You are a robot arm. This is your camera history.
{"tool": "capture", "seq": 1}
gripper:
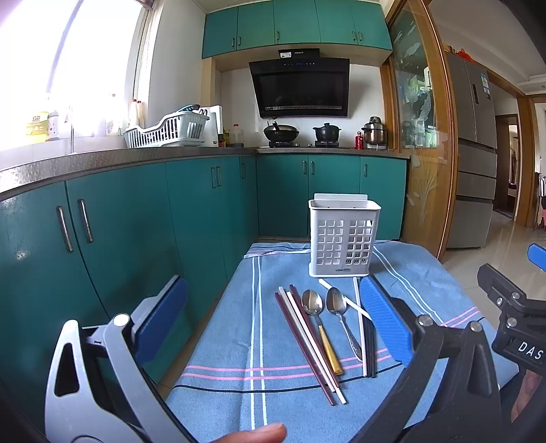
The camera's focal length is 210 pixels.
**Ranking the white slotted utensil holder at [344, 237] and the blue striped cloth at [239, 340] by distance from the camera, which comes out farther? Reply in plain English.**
I think the white slotted utensil holder.

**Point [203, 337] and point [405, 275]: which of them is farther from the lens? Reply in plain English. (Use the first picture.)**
Point [405, 275], it's more distant.

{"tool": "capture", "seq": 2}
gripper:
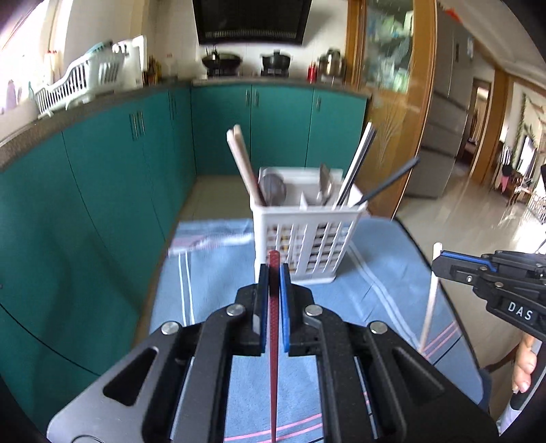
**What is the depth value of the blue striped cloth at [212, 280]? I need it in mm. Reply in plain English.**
320 millimeters.

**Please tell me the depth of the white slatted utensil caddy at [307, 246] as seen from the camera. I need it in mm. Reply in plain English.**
Around 269 millimeters.

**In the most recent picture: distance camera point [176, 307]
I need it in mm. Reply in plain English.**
Estimated at 273 millimeters.

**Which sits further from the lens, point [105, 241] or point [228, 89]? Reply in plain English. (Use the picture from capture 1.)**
The more distant is point [228, 89].

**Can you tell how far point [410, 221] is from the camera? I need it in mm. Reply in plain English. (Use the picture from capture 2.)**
I'd say 1353 millimeters.

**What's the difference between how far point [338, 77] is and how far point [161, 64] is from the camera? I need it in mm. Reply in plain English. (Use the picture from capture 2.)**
388 millimeters, approximately.

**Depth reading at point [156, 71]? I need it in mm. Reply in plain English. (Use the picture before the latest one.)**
Around 1032 millimeters.

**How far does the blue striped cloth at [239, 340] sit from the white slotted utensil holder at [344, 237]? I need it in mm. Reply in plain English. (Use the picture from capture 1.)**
The distance is about 273 millimeters.

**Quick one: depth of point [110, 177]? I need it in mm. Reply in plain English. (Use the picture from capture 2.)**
Roughly 507 millimeters.

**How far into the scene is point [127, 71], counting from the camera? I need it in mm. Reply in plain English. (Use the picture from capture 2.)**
I'd say 557 millimeters.

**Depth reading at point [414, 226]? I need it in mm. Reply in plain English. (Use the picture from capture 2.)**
The camera is 1312 millimeters from point [414, 226].

